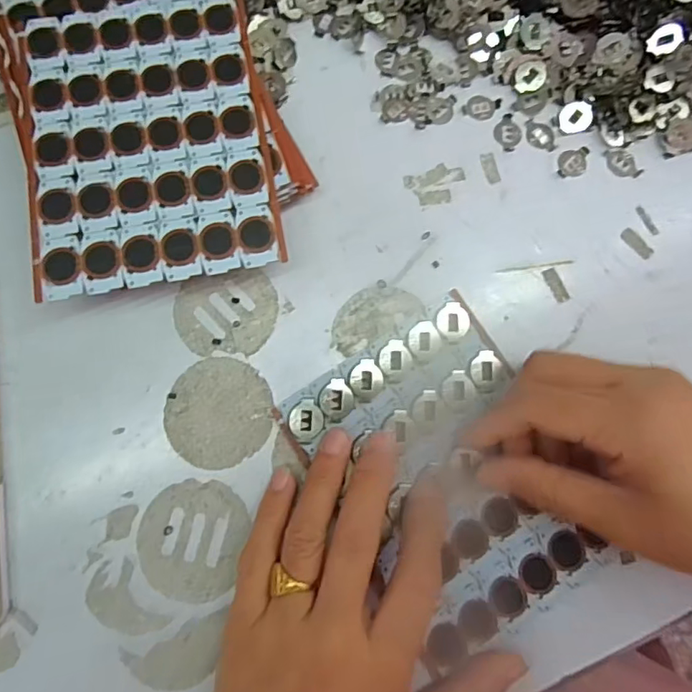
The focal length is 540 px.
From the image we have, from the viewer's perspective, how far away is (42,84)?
248mm

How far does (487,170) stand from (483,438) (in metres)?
0.15

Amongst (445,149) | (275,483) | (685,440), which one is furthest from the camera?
(445,149)

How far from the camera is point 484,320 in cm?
29.2

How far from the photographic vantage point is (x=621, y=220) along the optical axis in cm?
30.9

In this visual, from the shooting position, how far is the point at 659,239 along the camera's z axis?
30.8cm

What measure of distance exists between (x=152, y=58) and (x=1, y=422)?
19.9 centimetres

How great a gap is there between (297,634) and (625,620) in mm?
156

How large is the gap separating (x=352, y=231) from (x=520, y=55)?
147 mm

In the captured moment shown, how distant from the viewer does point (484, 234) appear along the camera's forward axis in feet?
0.98

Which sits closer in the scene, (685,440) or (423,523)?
(685,440)

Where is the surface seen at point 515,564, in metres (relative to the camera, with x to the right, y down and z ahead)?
(0.080, 0.102, 0.281)

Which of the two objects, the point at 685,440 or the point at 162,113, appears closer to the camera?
the point at 685,440

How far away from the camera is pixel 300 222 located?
0.29m

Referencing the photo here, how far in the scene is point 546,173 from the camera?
308mm

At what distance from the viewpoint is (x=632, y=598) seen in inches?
11.06

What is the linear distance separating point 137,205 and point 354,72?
0.15m

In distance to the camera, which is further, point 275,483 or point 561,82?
point 561,82

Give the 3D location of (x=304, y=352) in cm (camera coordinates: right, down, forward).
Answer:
(-2.3, 0.1, 28.5)

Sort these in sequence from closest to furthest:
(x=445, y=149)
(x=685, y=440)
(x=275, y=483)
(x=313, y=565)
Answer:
(x=685, y=440) → (x=313, y=565) → (x=275, y=483) → (x=445, y=149)

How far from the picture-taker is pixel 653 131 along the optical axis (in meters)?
0.31

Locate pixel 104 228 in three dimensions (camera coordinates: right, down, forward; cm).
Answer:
(-11.5, -5.7, 24.5)

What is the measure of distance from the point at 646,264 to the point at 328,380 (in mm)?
189
